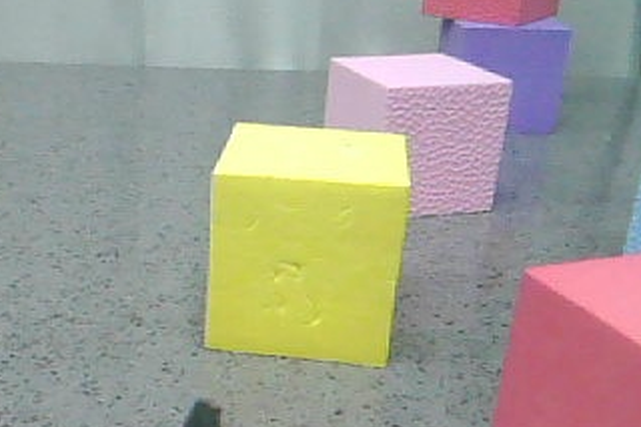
camera-to-yellow cube @ (309, 205) distance:
30.0 centimetres
estimated width of the yellow cube @ (309, 205):
5.9 centimetres
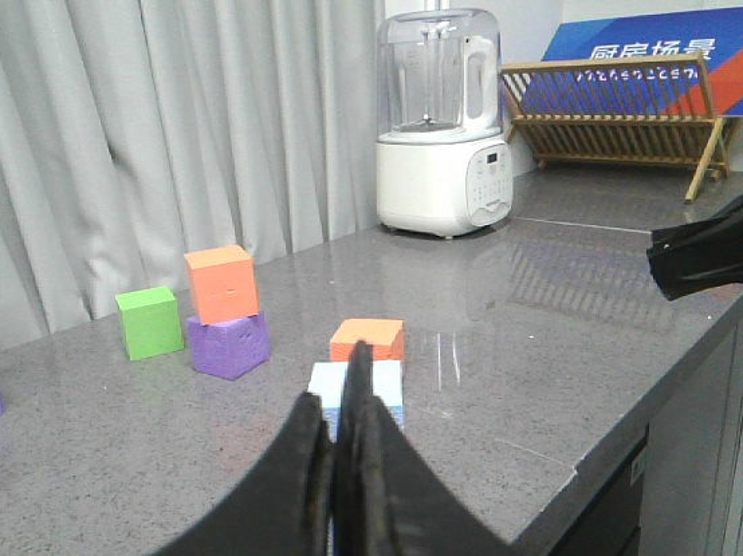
camera-to-big orange cube @ (220, 273) distance:
65.9 centimetres
estimated width of the big orange cube @ (220, 273):
6.4 centimetres
